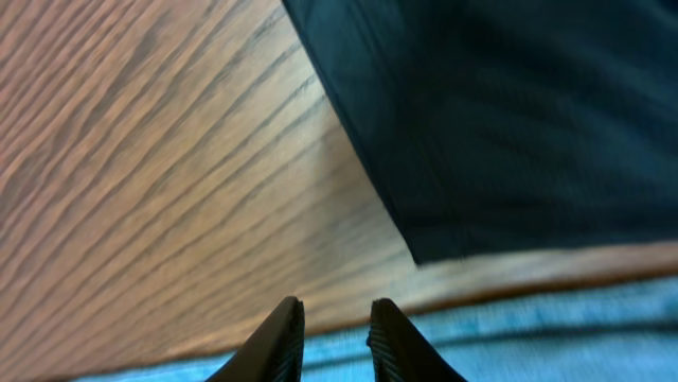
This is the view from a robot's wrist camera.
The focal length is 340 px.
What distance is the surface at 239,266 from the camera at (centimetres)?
approx. 16.2 centimetres
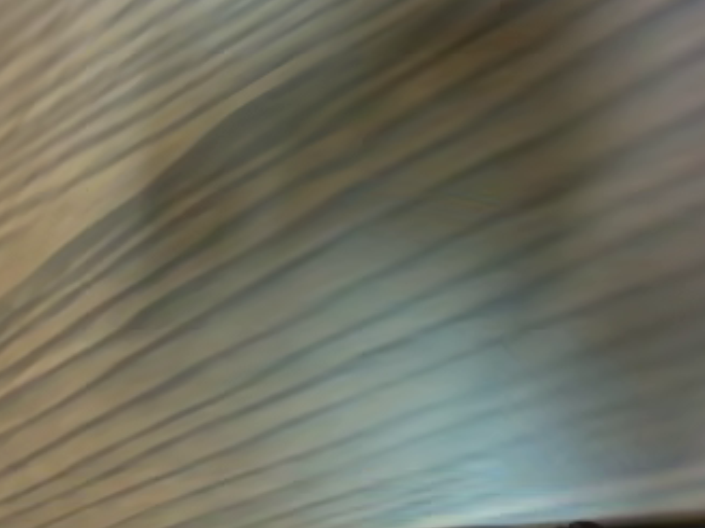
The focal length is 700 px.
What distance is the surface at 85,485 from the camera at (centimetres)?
approx. 20.1 centimetres
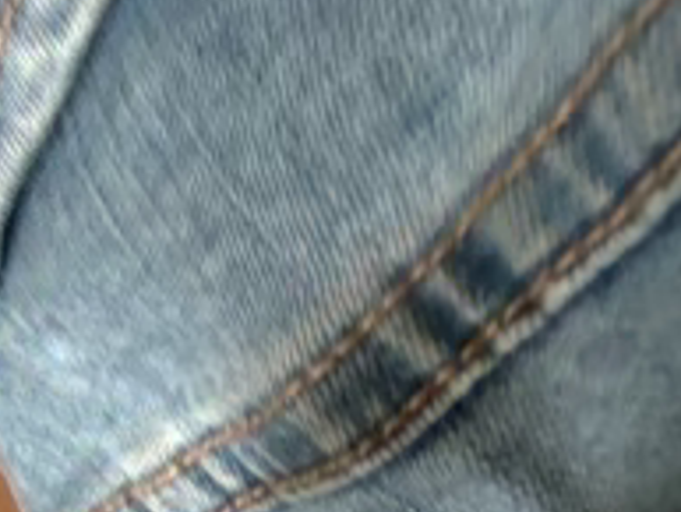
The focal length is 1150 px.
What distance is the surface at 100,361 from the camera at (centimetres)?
approx. 10.6 centimetres
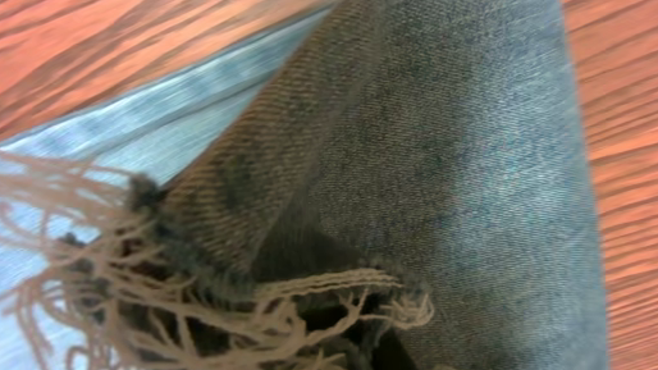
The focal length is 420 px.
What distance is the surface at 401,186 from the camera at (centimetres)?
approx. 15.7 centimetres
